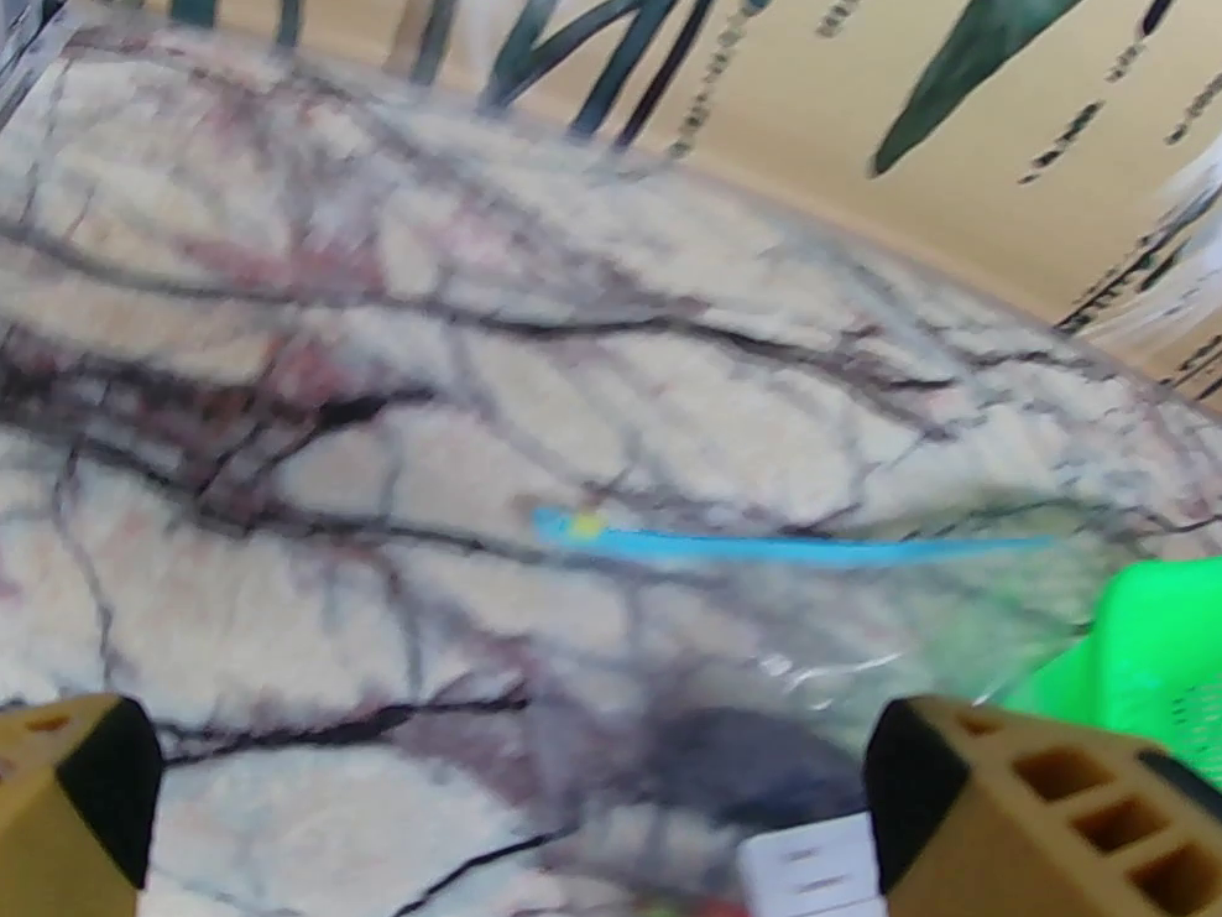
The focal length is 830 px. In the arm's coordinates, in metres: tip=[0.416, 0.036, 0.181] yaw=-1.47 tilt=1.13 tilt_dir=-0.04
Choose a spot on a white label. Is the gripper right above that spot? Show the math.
White label: pixel (811, 881)
Spot straight below the gripper: (320, 809)
Offset right in the image ≈ 0.134 m
Offset up in the image ≈ -0.033 m
Image right, in the arm's axes = (cos(yaw), sin(yaw)) = (cos(-1.47), sin(-1.47)) = (0.101, -0.995)
Image up, in the arm's axes = (-sin(yaw), cos(yaw)) = (0.995, 0.101)
Move = offset right × image right + offset up × image up = 0.134 × (0.101, -0.995) + (-0.033) × (0.995, 0.101) = (-0.019, -0.137) m
Goal = tip + move = (0.416, 0.036) + (-0.019, -0.137) = (0.397, -0.101) m
Distance to move = √((-0.019)² + (-0.137)²) = 0.138 m
Lined up (within 0.02 m)? 0.138 ≥ 0.02, so no
